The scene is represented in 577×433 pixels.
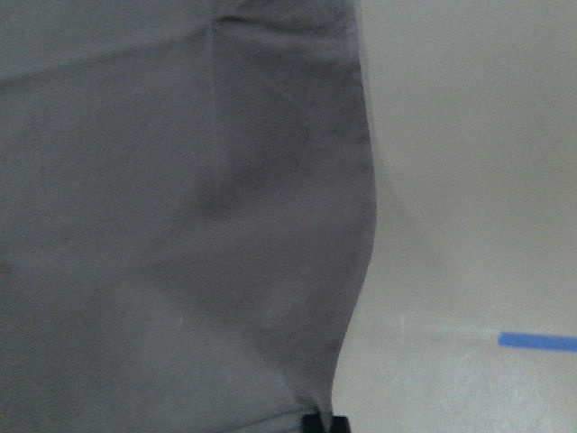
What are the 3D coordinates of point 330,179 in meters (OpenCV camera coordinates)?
(0.029, -0.025, 0.299)

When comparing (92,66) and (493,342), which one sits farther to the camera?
(92,66)

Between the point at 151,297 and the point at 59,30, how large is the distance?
216 millimetres

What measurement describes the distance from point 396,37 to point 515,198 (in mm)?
137

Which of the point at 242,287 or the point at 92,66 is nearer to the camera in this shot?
the point at 242,287

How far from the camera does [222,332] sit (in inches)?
11.51

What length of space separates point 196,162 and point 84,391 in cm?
18.8

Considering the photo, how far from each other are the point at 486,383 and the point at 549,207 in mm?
129

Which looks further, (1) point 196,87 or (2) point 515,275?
(1) point 196,87

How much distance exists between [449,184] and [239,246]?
0.153m

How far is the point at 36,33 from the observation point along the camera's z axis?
0.319 metres

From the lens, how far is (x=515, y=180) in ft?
0.917

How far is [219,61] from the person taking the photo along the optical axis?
0.307m

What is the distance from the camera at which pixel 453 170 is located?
0.287 m

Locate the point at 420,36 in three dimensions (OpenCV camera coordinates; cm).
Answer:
(9.0, -12.3, 28.6)

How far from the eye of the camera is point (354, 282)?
1.005 feet

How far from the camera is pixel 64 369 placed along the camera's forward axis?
12.17 inches

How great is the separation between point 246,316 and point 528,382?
0.656 ft

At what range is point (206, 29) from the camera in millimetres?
307

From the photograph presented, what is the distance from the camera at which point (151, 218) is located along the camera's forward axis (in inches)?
12.03

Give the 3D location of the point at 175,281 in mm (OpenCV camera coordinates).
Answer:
(-81, 48, 297)
